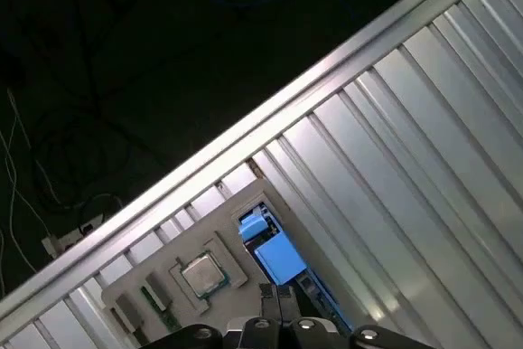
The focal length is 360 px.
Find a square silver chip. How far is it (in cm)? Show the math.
Pixel: (203, 275)
Opposite edges: (194, 260), (214, 291)
Size in the image = sqrt((214 - 194)^2 + (291 - 260)^2) = 37 px
Real size ≈ 3.6 cm
Distance = focal length * real size / size in the image = 360 * 3.6 / 37 = 35.0 cm
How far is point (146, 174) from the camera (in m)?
1.207
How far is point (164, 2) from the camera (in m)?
1.215
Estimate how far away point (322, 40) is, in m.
1.221
